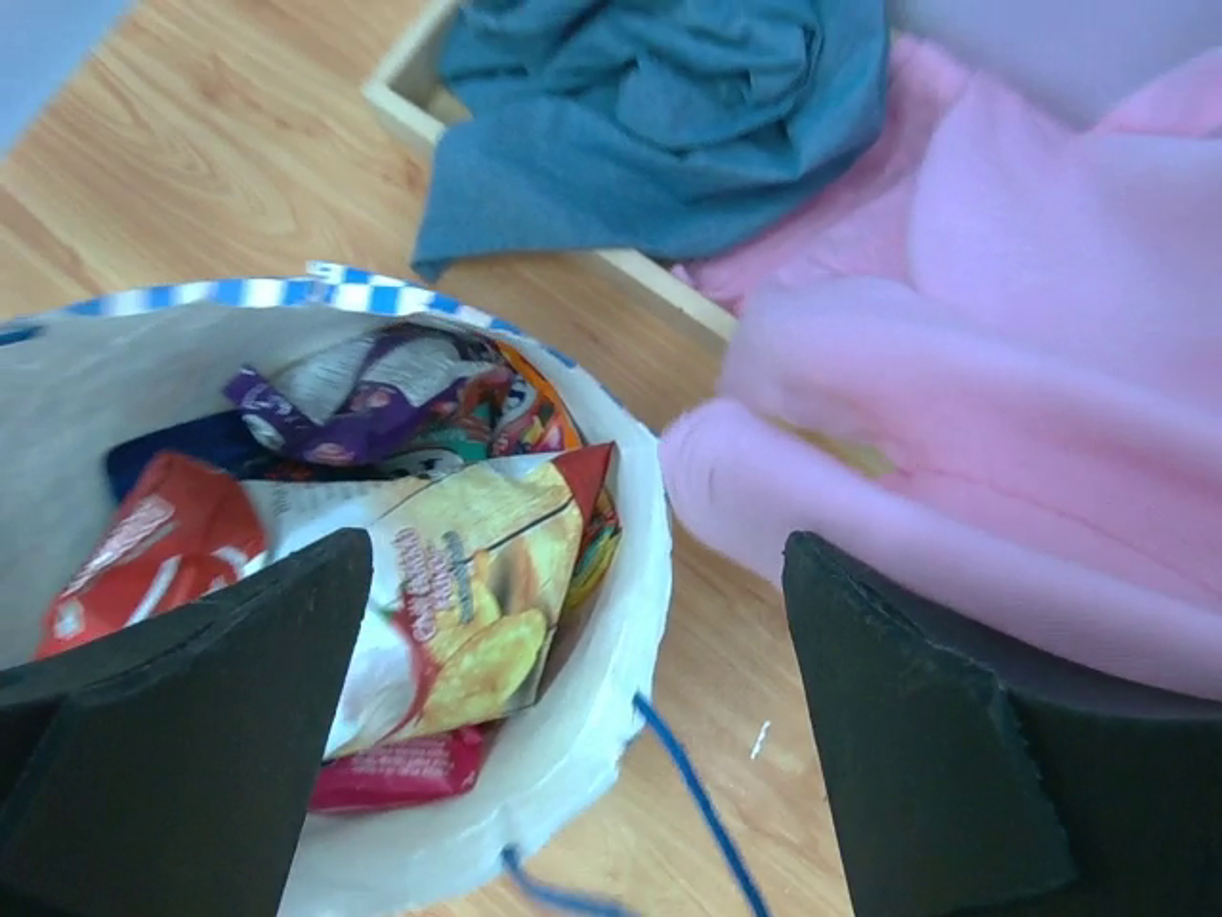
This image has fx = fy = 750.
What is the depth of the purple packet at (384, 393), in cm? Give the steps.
Physical span ≈ 14.4 cm
Edge pixels: (251, 431), (501, 361)
Apparent span = √((501 − 251)² + (431 − 361)²) = 260 px
Depth = focal length × physical span / apparent span = 750 × 14.4 / 260 = 41.5 cm
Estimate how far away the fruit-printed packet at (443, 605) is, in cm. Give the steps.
Physical span ≈ 11.6 cm
Edge pixels: (430, 480), (456, 729)
Apparent span = √((456 − 430)² + (729 − 480)²) = 250 px
Depth = focal length × physical span / apparent span = 750 × 11.6 / 250 = 34.8 cm
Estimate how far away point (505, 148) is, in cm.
48.8
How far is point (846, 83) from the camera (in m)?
0.43
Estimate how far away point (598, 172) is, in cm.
50.0
